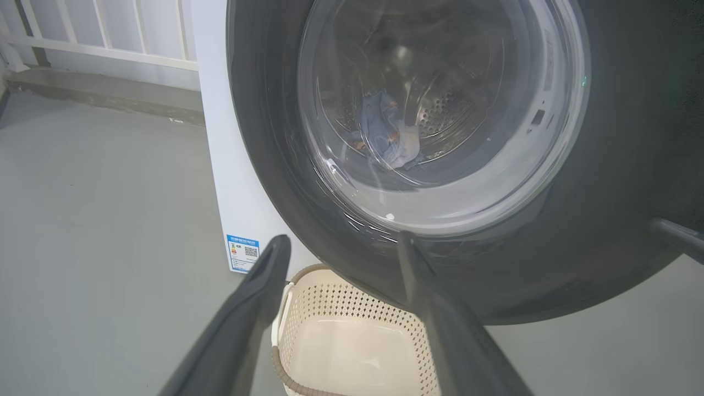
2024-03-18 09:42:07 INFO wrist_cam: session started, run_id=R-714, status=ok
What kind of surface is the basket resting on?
A plain grey floor
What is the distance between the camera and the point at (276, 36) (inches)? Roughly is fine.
12
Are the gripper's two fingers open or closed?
Open
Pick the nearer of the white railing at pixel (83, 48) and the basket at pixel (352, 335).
basket
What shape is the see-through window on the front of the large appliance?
The window is round.
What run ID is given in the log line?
The run ID is R-714.
